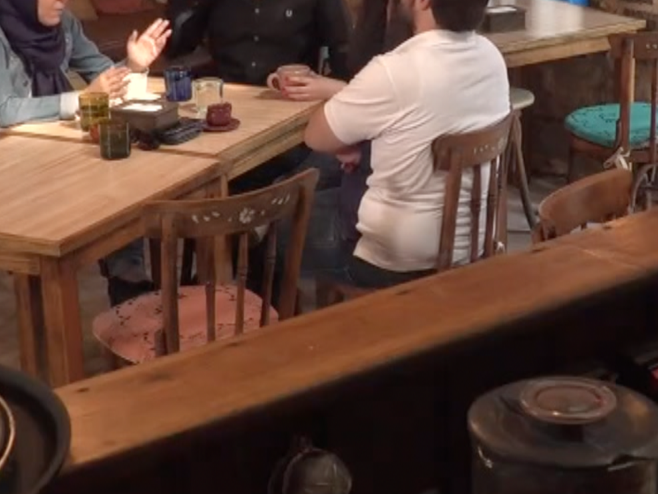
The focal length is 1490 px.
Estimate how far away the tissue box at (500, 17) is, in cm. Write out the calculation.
Edges: (480, 24), (525, 24)
Physical size ≈ 14.0 cm
Size in pixels = 525 - 480 = 45 px
Depth = focal length · physical size / size in pixels = 1490 · 14.0 / 45 = 463.6 cm
